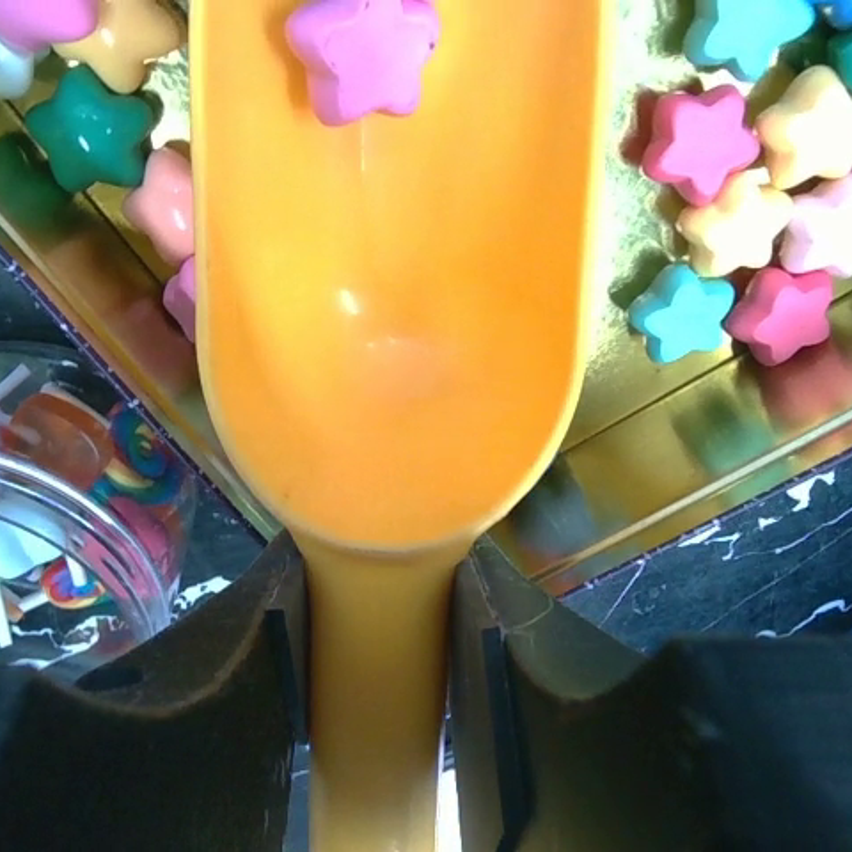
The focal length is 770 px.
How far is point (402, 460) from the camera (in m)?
0.127
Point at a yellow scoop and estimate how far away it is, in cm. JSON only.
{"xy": [394, 265], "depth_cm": 13.7}
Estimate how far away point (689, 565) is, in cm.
23.8
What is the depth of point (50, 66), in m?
0.147
